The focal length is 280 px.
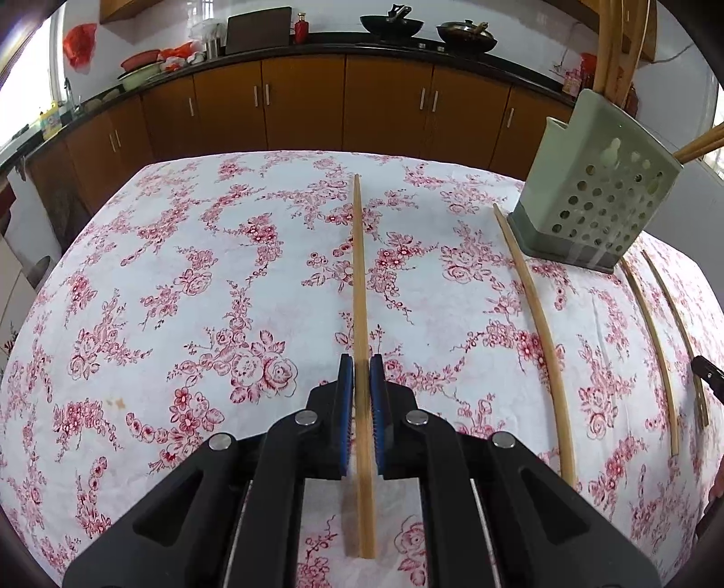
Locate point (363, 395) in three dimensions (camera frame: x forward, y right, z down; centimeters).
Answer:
(11.7, 0.1, 4.5)

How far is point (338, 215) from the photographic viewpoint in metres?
0.201

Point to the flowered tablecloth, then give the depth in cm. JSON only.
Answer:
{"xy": [203, 289], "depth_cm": 15.1}

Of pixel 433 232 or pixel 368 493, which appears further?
pixel 433 232

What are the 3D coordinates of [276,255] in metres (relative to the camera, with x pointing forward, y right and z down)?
(0.172, -0.054, -0.025)

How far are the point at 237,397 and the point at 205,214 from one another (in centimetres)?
16.0

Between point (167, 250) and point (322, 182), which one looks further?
point (322, 182)

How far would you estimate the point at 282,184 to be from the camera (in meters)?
0.226

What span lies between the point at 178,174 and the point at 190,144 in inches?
51.36

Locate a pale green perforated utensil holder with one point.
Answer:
(593, 194)

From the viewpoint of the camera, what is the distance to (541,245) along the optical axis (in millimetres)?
189

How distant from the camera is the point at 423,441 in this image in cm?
6.9

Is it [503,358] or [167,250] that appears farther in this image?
[167,250]

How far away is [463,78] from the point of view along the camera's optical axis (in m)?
0.884

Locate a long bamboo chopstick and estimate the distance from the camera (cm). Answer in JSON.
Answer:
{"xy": [359, 281], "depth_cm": 16.3}

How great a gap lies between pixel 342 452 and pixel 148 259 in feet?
0.633

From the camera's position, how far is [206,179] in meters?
0.237

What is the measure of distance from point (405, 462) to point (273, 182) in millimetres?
237

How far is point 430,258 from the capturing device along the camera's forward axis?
0.180 meters

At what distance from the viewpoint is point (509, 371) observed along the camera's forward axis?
0.131 meters
